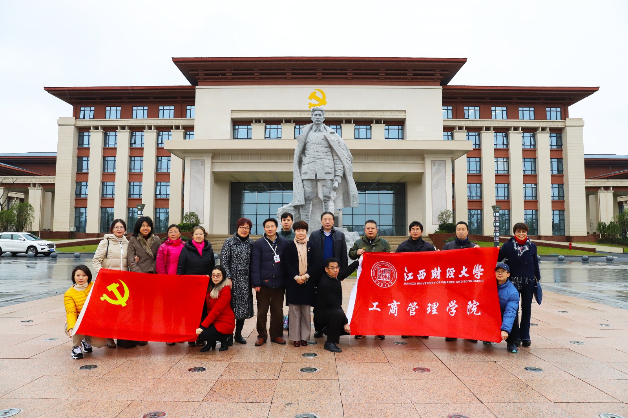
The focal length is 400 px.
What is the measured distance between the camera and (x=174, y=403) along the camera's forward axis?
331 cm

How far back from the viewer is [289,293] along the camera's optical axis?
5.30 meters

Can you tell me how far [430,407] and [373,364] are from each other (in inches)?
47.7

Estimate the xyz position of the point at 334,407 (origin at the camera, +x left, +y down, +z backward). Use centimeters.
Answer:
(-16, 159, -320)

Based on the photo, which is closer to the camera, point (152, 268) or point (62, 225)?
point (152, 268)

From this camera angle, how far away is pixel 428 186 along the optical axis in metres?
33.3

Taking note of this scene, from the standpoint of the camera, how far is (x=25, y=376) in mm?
3949

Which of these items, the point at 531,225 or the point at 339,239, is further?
the point at 531,225

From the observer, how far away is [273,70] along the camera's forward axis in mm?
36719

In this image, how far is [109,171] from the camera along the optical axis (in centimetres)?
4106

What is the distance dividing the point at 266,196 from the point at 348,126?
10214 millimetres

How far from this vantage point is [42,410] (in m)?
3.16

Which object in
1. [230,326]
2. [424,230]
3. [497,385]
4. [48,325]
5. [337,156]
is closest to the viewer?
[497,385]

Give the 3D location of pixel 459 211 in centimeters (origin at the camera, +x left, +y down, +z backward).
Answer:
(-1416, 25, -3894)

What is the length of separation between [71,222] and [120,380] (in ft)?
142

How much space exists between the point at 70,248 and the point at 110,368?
29.5 meters

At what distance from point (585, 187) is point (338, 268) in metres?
44.6

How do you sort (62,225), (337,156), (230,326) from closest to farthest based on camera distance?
(230,326)
(337,156)
(62,225)

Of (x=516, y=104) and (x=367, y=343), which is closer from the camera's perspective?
(x=367, y=343)

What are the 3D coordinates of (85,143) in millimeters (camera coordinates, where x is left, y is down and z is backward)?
(23867, -6781, -41750)

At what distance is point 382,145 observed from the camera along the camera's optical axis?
3266 cm

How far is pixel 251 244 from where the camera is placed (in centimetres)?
543

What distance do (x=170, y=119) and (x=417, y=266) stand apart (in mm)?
39560
